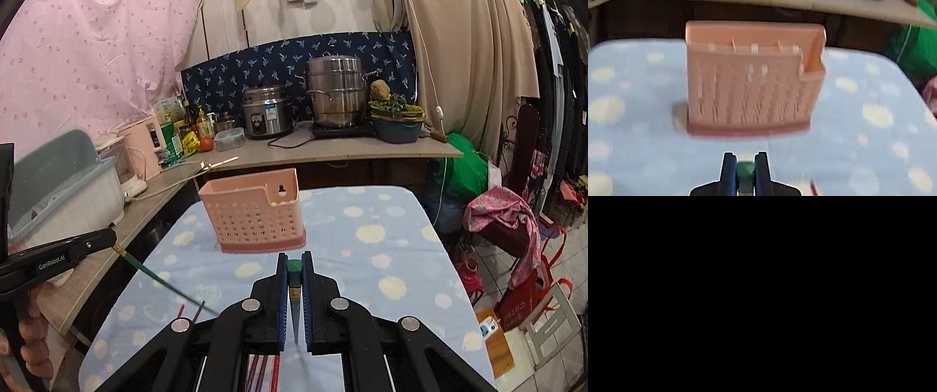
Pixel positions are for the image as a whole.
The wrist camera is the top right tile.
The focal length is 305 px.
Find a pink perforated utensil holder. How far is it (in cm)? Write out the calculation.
Location: (752, 82)
Edge pixels: (687, 79), (824, 79)
Size in the image = 824 - 687 = 137 px
True size ≈ 18.0 cm
Distance = focal length * true size / size in the image = 305 * 18.0 / 137 = 40.1 cm
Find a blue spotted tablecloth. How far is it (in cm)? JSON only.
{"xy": [626, 157], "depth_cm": 37.5}
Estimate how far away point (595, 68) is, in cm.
51.5
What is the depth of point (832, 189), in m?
0.372
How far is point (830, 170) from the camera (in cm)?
39.6
